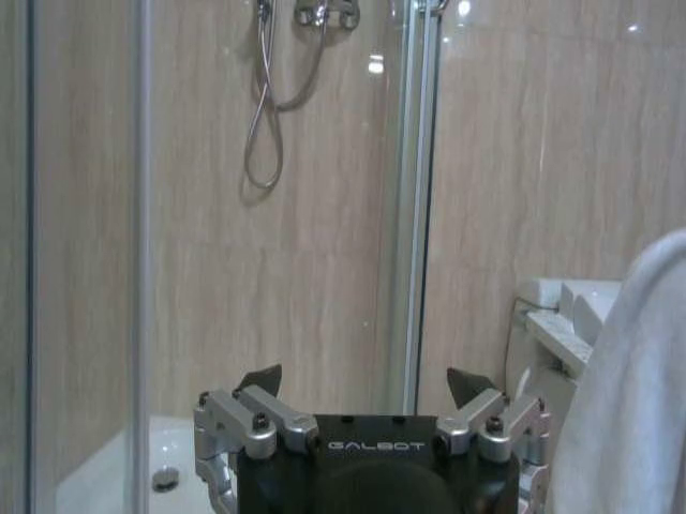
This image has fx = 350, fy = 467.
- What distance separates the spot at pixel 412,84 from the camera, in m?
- The spot at pixel 412,84 sits about 0.794 m away.
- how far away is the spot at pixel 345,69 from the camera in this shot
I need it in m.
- Approximately 1.153 m.
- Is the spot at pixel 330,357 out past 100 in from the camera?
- No
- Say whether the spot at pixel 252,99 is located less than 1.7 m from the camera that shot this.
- Yes
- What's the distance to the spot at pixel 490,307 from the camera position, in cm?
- Maybe 118.2 cm.
